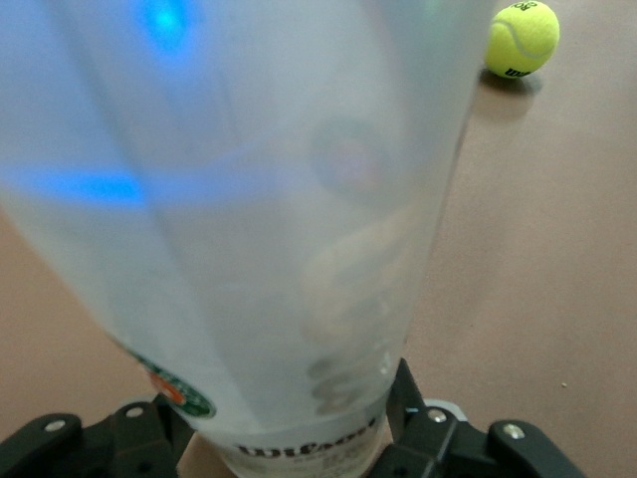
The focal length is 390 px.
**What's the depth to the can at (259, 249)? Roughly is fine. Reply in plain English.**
The can at (259, 249) has a depth from the camera of 7 centimeters.

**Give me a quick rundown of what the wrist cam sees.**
A translucent, whitish plastic cup-like container fills much of the view, with black gripper fingers on either side of its lower end. A yellow-green tennis ball sits on a plain tan-brown surface at the upper right. Blue light shows on or through the container.

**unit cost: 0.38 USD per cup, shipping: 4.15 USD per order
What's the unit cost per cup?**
The unit cost is 0.38 USD per cup.

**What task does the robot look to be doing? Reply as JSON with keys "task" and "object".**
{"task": "grasping or holding a container", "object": "translucent plastic cup-like container"}

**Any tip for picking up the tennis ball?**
Center the grip so it doesn't roll.

